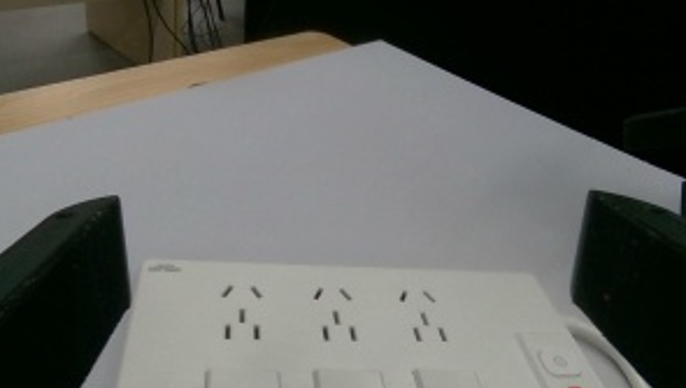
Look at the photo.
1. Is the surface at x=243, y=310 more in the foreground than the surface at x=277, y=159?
Yep
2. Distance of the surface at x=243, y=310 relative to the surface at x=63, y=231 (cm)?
15.6
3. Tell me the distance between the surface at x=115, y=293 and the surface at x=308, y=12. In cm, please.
142.8
